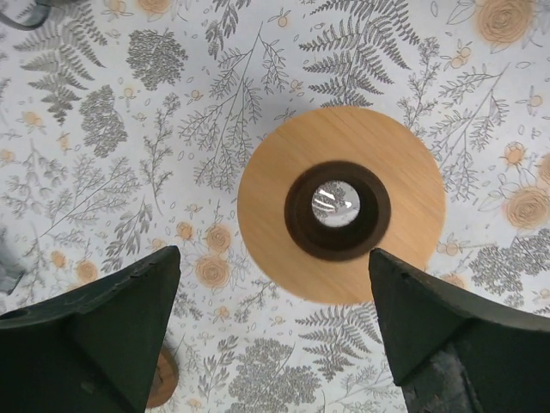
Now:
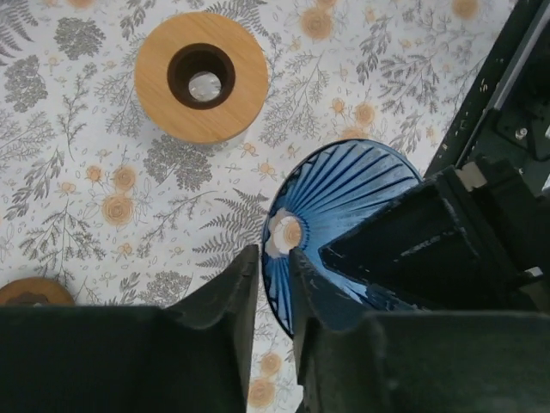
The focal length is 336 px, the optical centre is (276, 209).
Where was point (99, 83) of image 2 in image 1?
[183, 121]
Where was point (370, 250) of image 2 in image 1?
moved
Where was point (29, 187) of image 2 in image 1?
[120, 241]
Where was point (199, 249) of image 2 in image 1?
[303, 321]
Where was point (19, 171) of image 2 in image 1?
[108, 224]
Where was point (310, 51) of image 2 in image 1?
[484, 66]
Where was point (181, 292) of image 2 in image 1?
[282, 360]
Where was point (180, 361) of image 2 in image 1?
on the gripper
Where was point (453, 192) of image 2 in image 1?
moved
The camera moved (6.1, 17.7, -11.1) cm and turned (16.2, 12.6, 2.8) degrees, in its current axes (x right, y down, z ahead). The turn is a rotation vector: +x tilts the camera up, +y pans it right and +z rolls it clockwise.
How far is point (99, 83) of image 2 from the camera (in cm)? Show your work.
Same point in image 1: (183, 121)
Lens distortion: small
Corrected for the turn = (183, 121) rotated by (-16.2, -12.6, -2.8) degrees = (99, 222)
Parallax in y = 222 - 83 = 139 px
Pixels from centre = 222 - 209 = 13 px
Depth = (focal length × move down - pixels from centre × move ahead) / parallax = (336 × 17.7 - 13 × (-11.1)) / 139 = (5947.2 - (-144.3)) / 139 = 6091.5 / 139 = 43.8 cm
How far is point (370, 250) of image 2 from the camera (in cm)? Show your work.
Same point in image 1: it moved, so can't triangulate
Depth by eye ≈ 17.4 cm
